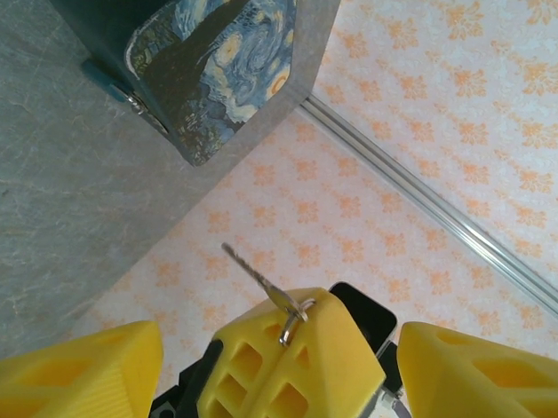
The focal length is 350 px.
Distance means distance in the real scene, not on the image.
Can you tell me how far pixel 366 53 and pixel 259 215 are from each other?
36.4 centimetres

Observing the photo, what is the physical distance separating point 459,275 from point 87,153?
72.7 cm

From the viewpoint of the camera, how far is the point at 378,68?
24.02 inches

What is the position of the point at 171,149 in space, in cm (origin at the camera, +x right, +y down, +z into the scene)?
(-12.8, -7.1, 41.5)

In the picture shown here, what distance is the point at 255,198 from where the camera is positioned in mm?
741

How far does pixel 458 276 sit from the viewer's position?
737mm

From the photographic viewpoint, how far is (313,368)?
0.312ft

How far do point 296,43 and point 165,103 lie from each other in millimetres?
340

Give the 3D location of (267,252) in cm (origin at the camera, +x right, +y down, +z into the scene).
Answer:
(-2.3, 8.8, 70.9)

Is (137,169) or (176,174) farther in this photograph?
(176,174)

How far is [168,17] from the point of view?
159 mm

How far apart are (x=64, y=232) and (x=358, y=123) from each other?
1.985 feet

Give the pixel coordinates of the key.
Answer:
(251, 268)

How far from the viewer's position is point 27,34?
0.621ft

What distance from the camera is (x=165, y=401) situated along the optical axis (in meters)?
0.15

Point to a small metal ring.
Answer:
(292, 319)

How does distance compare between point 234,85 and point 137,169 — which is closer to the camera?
point 234,85

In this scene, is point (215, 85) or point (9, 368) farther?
point (215, 85)

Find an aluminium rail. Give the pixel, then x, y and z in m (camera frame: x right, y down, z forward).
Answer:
(421, 200), at (0.308, -0.019, 0.756)

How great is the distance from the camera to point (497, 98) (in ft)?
1.66
